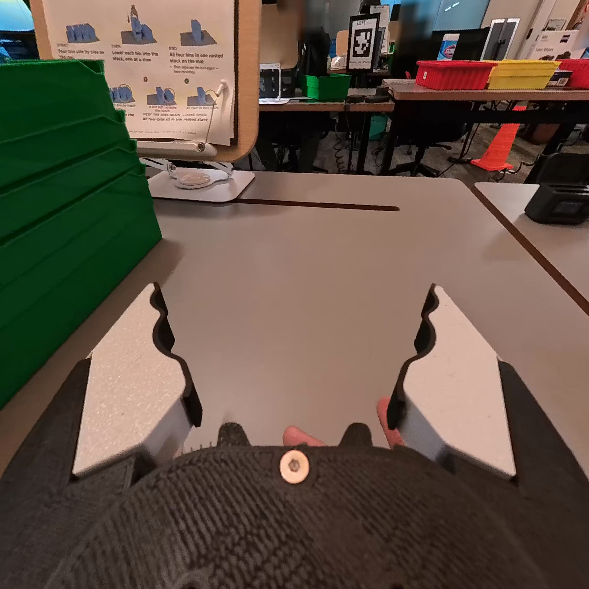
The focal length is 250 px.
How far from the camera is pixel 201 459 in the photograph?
0.051 metres

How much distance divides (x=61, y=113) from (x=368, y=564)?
34.0cm

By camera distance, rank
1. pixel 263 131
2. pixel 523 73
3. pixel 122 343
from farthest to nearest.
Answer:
pixel 263 131 → pixel 523 73 → pixel 122 343

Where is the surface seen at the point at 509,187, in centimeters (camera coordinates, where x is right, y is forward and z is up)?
(44.9, 51.5, 22.2)

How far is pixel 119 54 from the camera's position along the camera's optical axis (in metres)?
0.358

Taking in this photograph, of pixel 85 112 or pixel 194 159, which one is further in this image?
pixel 194 159

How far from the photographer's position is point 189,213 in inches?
17.31

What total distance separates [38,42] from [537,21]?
805.5 centimetres

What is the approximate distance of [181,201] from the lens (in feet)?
1.562

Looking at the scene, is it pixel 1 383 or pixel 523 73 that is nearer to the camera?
pixel 1 383

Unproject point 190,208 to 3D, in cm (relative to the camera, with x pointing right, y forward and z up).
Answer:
(-19.2, 45.5, 15.9)

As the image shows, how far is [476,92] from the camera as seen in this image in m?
1.213

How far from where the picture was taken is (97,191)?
0.252 metres

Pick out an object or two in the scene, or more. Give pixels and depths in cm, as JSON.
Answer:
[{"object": "counter", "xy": [318, 255], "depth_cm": 34.4}, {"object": "white stand", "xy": [197, 185], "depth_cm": 51.0}]

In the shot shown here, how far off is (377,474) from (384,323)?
22.1cm

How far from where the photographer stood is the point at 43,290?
0.212m

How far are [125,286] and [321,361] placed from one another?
254 mm

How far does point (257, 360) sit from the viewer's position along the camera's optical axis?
0.742ft
